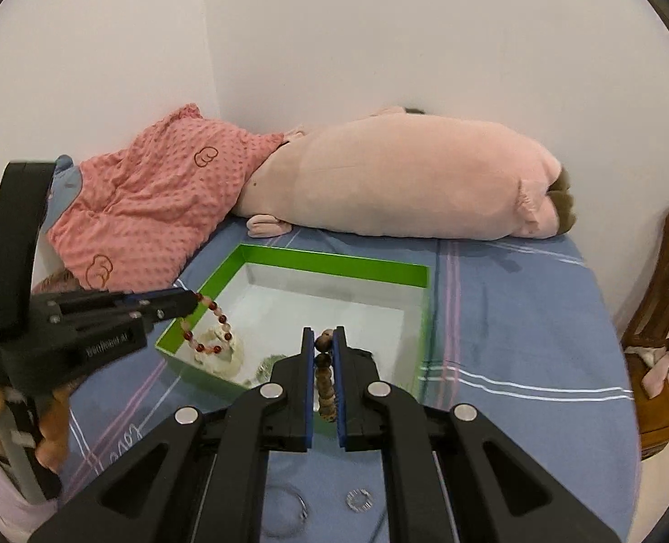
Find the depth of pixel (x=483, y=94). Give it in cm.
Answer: approx. 47.3cm
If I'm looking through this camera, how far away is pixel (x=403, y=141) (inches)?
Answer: approx. 17.0in
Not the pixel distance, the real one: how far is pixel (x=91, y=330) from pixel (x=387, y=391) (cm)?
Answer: approx. 12.2cm
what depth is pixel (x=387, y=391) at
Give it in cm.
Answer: approx. 7.7cm
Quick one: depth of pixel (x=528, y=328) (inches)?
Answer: approx. 12.5in
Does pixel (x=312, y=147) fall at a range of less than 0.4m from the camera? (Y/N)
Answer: N
